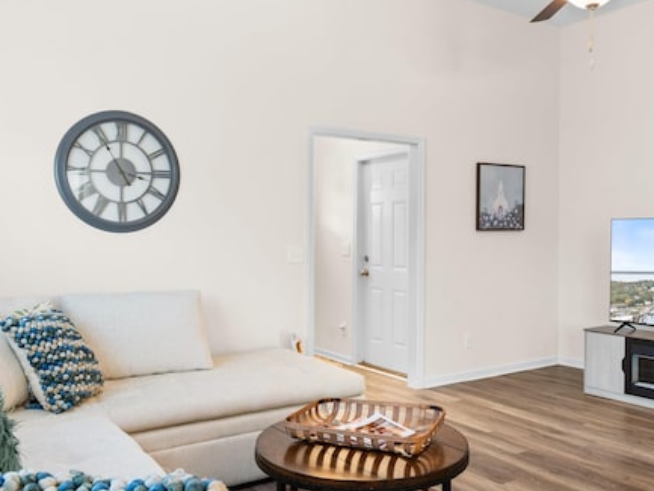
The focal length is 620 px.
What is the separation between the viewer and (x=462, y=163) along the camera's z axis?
16.8 feet

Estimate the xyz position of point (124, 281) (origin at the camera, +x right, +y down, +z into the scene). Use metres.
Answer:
(-1.18, 0.21, 3.73)

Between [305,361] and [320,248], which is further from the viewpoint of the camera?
[320,248]

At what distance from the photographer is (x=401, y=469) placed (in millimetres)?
2079

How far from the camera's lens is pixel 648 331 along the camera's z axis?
15.1 ft

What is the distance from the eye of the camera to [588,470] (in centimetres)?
319

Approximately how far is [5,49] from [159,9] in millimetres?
892

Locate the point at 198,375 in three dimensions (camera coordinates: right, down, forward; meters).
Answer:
(-0.66, 0.67, 3.28)

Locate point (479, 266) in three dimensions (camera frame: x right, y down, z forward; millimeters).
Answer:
(1300, 179, 5245)

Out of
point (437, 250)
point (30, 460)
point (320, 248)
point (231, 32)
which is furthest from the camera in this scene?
point (320, 248)

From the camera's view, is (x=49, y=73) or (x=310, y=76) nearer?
(x=49, y=73)

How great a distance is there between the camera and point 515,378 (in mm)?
5213

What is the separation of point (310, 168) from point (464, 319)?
190 centimetres

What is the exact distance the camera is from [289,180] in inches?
168

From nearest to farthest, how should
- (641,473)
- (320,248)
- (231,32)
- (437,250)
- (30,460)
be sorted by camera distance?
(30,460)
(641,473)
(231,32)
(437,250)
(320,248)

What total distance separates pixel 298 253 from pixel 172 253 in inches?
34.7

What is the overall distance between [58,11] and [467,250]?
3.40 m

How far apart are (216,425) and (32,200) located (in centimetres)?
162

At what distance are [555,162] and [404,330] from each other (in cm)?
211

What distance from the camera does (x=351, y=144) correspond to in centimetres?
605

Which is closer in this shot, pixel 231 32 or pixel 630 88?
pixel 231 32

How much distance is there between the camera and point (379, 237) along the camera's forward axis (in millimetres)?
5818

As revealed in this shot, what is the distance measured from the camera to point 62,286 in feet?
11.7
